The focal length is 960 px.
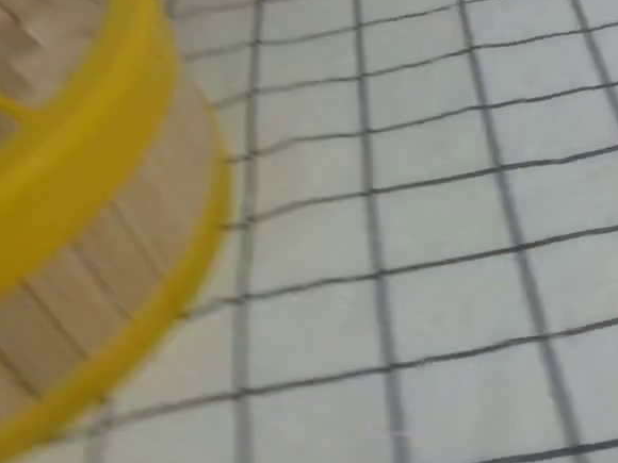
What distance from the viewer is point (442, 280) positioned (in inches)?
12.20

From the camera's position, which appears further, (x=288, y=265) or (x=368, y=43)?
(x=368, y=43)

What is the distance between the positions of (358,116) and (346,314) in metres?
0.106

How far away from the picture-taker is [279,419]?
28.9 centimetres

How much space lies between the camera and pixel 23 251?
0.290 meters

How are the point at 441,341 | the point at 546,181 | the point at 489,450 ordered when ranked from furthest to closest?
the point at 546,181, the point at 441,341, the point at 489,450

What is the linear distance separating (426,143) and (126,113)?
11.5 centimetres

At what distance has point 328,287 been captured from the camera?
0.323 meters

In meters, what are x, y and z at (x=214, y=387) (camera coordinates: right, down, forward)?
(-0.029, 0.049, 0.307)

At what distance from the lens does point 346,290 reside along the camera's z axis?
12.58 inches

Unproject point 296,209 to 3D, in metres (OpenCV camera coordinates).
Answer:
(-0.004, -0.008, 0.357)

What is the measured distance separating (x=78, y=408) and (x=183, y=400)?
0.123 ft

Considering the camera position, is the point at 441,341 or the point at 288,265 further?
the point at 288,265

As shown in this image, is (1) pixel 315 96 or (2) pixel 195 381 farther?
(1) pixel 315 96

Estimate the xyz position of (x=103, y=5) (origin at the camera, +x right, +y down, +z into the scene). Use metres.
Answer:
(-0.068, -0.076, 0.332)

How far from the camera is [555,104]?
359mm

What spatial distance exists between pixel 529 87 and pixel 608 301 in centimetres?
11.7

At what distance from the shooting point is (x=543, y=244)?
30.8cm

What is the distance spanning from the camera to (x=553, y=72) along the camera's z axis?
1.226ft

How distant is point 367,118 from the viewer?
0.385 metres

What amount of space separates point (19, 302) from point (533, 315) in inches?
6.05

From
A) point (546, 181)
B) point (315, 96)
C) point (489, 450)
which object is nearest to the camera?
point (489, 450)

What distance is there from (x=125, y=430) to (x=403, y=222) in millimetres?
114
